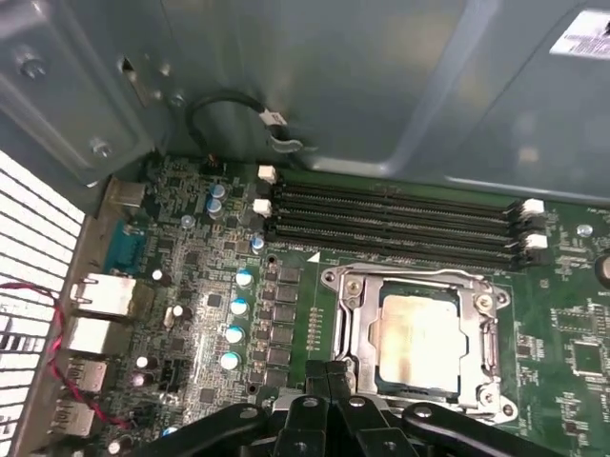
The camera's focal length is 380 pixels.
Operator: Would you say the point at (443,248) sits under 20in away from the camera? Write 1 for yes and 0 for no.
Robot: 1
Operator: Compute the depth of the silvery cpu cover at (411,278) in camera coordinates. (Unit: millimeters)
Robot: About 201mm.
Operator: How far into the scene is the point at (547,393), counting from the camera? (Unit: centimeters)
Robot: About 18.9cm.
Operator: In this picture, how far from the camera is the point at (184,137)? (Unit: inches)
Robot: About 8.0in.
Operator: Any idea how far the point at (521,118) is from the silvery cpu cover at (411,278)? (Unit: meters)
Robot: About 0.091m.
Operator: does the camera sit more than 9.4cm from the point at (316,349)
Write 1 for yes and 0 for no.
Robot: 1
